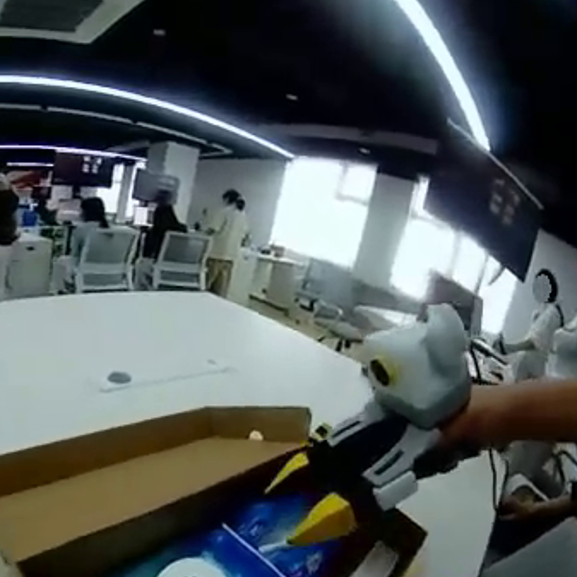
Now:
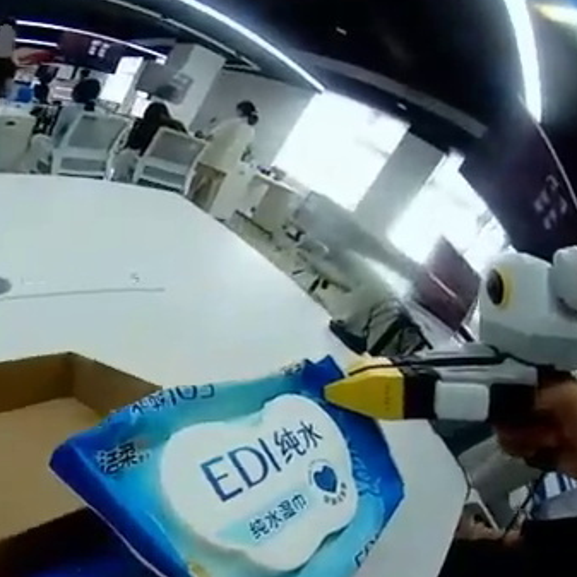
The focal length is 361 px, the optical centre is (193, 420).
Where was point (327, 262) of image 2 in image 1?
[344, 323]
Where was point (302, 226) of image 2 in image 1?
[313, 295]
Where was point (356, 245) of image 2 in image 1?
[364, 299]
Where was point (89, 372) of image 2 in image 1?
[227, 417]
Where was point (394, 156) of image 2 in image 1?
[373, 202]
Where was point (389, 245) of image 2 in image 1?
[392, 289]
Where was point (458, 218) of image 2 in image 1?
[439, 244]
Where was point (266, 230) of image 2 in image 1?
[280, 307]
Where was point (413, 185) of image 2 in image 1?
[398, 224]
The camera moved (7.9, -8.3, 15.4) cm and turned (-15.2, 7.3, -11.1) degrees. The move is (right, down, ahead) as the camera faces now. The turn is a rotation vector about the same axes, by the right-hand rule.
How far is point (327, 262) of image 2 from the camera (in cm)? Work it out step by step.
Match in image 1: (344, 323)
Lens distortion: too large to triangulate
Depth ≈ 251.7 cm
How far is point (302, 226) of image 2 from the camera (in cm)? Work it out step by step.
Match in image 1: (313, 295)
Lens distortion: too large to triangulate
Depth ≈ 372.1 cm
